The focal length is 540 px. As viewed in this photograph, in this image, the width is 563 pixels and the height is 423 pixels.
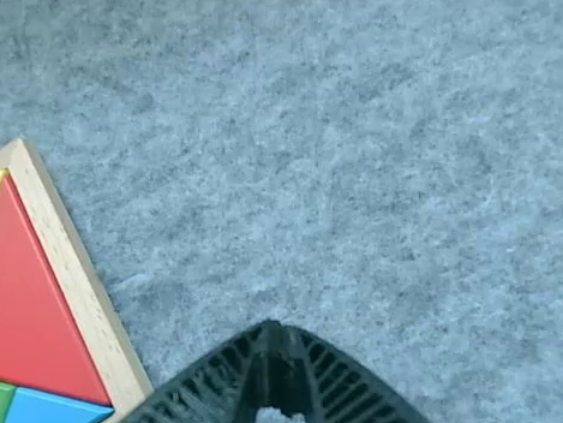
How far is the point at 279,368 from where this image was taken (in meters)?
0.114

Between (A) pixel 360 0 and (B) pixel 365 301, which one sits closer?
(B) pixel 365 301

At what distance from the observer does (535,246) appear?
15.0cm

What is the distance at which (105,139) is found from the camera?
0.210 m

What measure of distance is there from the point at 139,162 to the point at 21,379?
0.081m

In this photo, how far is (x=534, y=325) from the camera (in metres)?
0.142

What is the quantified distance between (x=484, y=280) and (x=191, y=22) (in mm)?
149

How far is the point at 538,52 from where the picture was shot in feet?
0.565

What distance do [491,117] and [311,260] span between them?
0.072m

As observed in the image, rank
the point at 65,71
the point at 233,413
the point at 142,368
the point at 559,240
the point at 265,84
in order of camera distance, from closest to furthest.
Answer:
the point at 233,413 → the point at 559,240 → the point at 142,368 → the point at 265,84 → the point at 65,71

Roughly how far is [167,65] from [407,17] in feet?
0.302

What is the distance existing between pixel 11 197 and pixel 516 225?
16.9 centimetres

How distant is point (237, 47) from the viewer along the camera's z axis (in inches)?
8.21

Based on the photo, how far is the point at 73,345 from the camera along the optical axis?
0.169m

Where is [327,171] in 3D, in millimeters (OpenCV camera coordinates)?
(15, -13, 178)

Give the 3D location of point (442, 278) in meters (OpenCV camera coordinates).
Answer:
(0.047, 0.019, 0.154)

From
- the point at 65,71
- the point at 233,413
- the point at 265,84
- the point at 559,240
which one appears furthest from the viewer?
the point at 65,71

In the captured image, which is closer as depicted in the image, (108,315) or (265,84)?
(108,315)

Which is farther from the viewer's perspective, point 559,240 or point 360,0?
point 360,0

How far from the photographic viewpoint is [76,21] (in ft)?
0.788

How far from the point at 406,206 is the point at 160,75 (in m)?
0.110

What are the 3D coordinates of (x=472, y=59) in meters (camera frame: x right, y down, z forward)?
(0.063, -0.050, 0.179)

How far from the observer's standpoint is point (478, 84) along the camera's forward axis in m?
0.174
